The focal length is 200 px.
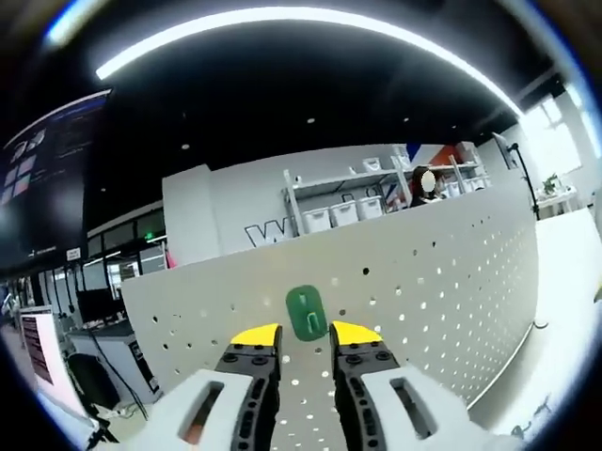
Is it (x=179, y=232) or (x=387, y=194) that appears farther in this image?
(x=387, y=194)

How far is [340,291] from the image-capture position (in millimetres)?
142

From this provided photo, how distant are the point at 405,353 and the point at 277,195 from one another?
8.974 feet

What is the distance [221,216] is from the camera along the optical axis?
8.538ft

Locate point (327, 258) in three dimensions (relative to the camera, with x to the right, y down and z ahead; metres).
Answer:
(0.018, 0.020, 0.144)

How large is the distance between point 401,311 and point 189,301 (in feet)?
0.56

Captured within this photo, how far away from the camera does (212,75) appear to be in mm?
1286

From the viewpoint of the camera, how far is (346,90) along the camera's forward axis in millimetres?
1919

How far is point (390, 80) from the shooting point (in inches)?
69.98

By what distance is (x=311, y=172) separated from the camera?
290.2cm

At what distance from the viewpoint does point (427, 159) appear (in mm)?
3339

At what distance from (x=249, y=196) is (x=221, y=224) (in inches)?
21.65

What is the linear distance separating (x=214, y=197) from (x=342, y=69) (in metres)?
2.35

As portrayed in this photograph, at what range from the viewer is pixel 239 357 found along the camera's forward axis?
0.07 metres

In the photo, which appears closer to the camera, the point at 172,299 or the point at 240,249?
the point at 172,299

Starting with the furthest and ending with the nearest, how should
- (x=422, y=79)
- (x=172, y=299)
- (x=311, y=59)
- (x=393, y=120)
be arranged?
(x=393, y=120) → (x=422, y=79) → (x=311, y=59) → (x=172, y=299)

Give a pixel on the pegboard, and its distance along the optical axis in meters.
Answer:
[451, 272], 0.156 meters

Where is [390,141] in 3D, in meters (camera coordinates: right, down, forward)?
(1.634, -1.660, 3.167)
